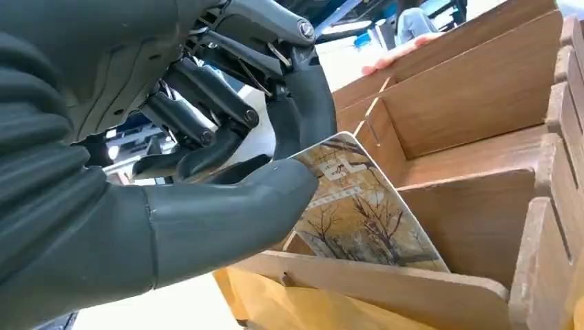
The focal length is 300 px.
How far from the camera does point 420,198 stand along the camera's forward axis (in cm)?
9.8

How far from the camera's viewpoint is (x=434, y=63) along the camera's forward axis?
0.193 metres

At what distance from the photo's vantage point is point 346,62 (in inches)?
21.08

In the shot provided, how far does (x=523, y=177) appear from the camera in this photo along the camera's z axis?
7.7 cm

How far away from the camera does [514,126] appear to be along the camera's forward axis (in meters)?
0.160

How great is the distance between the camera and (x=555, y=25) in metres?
0.135
